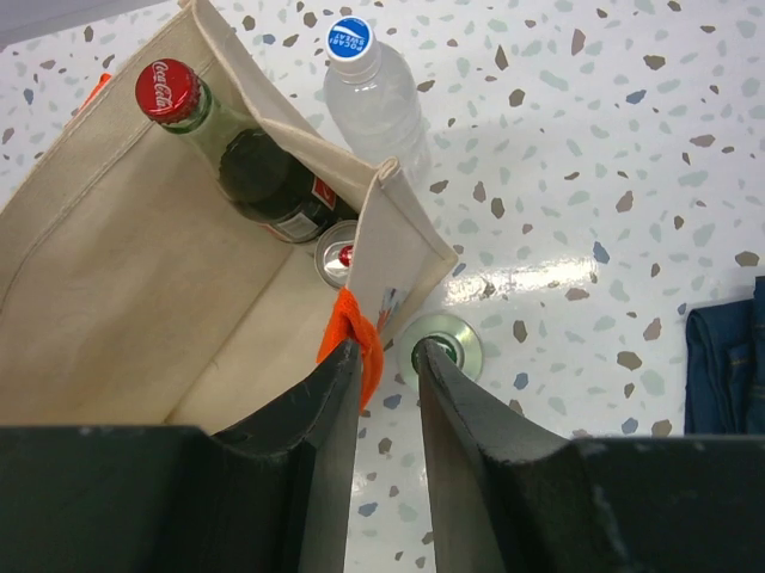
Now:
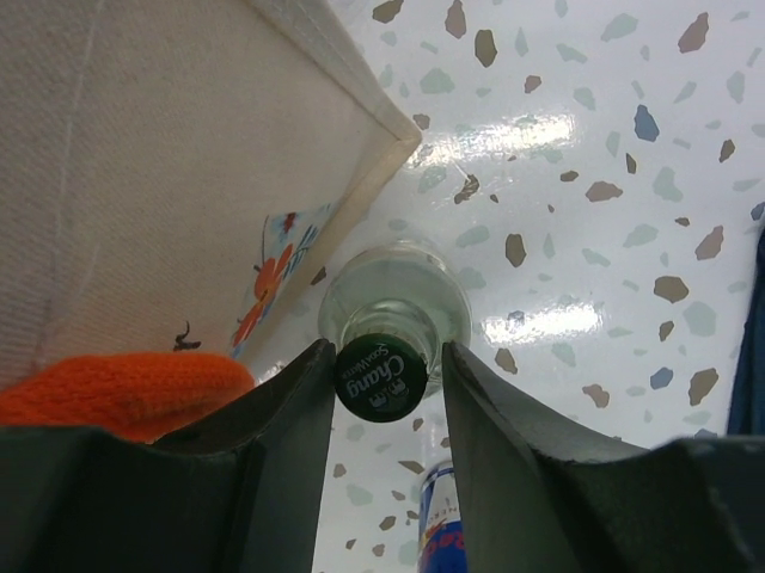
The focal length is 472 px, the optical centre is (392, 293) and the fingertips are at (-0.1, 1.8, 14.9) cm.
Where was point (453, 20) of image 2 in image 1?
[477, 192]
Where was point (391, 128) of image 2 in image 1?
[439, 252]
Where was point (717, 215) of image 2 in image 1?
[655, 311]
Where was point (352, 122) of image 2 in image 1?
[419, 248]
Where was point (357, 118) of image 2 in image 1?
[422, 246]
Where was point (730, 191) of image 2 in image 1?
[661, 295]
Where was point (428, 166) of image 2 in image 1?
[462, 276]
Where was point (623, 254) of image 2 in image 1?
[593, 336]
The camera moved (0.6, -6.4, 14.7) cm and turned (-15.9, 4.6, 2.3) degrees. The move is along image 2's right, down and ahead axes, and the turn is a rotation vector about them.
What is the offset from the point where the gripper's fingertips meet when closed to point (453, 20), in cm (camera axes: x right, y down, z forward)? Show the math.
In image 1: (477, 192)
Lens distortion: small, but the parallax is too slight for a reliable depth
Depth ~ 27.0 cm
Right of the camera ~ 3.6 cm
Down from the camera ~ -15.8 cm
From the fingertips = (right, down, depth) - fingertips = (3.6, -15.8, 27.0) - (-0.1, 1.8, 14.9) = (3.7, -17.6, 12.1) cm
Between the fingers? no
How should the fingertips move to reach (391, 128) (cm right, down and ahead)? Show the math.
In image 1: (439, 252)
Lens distortion: small, but the parallax is too slight for a reliable depth
Depth ~ 26.4 cm
Right of the camera = (x - centre x) * depth / focal length = (391 - 392) * 26.4 / 472 = -0.1 cm
Down from the camera = (y - centre y) * depth / focal length = (128 - 293) * 26.4 / 472 = -9.2 cm
From the fingertips = (right, down, depth) - fingertips = (-0.1, -9.2, 26.4) - (-0.1, 1.8, 14.9) = (0.0, -11.0, 11.5) cm
Between the fingers? no
